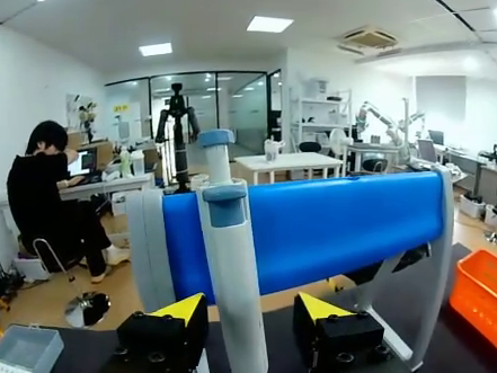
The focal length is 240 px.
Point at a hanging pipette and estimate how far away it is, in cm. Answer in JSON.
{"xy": [229, 263], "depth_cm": 10.7}
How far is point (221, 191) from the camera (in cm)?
10.2
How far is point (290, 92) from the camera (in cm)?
432.9
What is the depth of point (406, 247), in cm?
17.9
